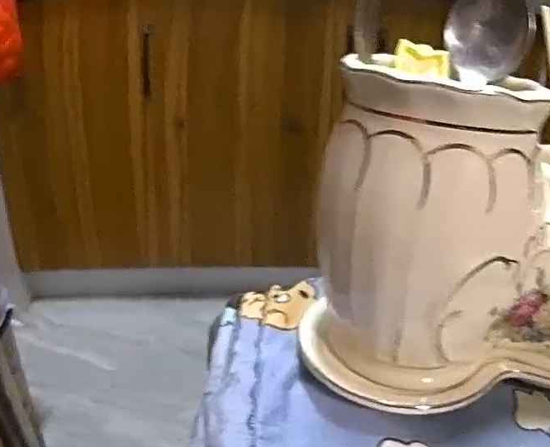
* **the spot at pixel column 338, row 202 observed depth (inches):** 7.5
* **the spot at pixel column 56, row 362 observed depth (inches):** 39.4
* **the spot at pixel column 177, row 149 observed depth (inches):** 41.7
